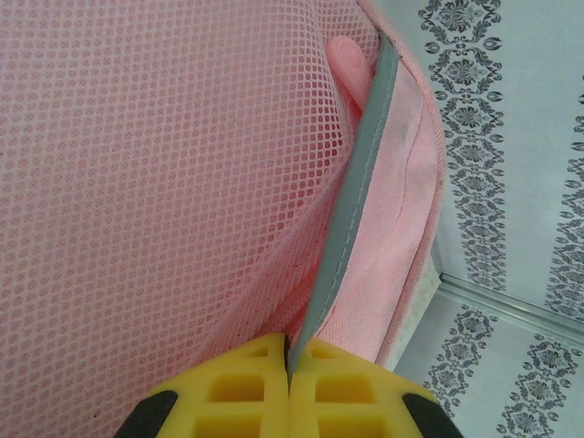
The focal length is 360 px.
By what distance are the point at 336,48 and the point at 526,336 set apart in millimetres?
753

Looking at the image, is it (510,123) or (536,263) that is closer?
(510,123)

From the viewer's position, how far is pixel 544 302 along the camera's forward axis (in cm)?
63.4

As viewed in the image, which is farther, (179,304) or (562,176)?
(562,176)

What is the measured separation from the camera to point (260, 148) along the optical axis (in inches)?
4.23

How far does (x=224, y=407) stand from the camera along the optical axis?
0.198ft

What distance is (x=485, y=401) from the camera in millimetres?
636

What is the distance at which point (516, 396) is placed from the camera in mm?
621

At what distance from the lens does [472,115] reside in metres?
0.399

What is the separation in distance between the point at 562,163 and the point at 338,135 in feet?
1.298

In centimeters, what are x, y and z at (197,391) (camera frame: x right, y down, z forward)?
(-1.6, 3.1, 6.5)

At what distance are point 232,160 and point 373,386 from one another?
0.230 feet

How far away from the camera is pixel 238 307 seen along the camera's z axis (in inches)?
4.14

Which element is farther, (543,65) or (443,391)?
(443,391)

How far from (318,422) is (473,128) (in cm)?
43.8

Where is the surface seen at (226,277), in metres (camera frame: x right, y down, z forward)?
(-0.017, 0.016, 0.105)

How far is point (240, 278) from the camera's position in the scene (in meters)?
0.105
